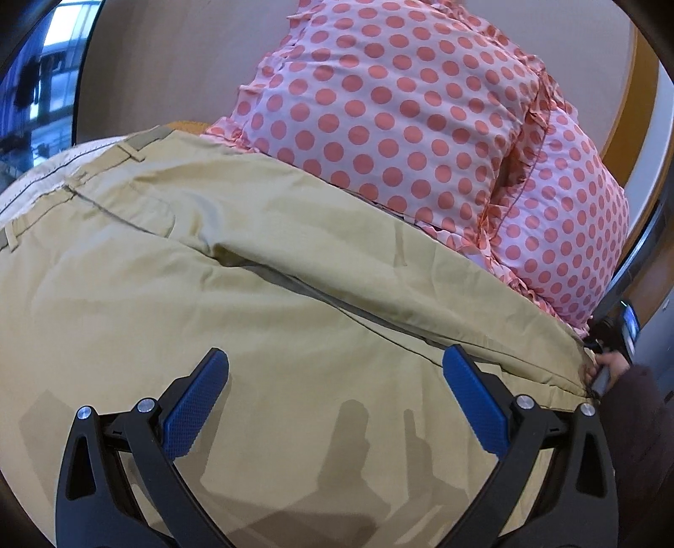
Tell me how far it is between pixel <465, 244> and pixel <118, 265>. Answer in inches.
16 in

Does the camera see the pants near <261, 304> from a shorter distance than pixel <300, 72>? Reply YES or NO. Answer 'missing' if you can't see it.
YES

